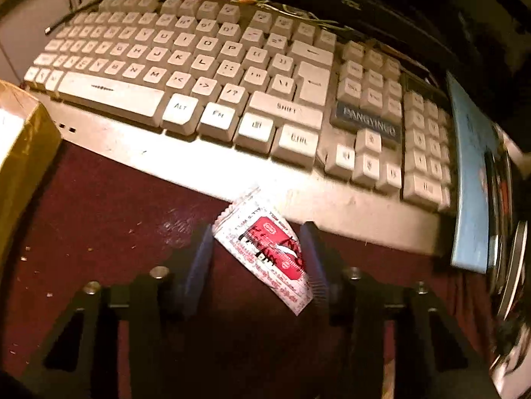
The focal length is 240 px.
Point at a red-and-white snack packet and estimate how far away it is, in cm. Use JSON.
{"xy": [250, 227], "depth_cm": 12.0}
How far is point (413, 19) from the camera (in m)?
0.14
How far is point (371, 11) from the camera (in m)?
0.15
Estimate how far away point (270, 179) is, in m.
0.14
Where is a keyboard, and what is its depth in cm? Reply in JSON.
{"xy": [229, 81], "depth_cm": 14.3}
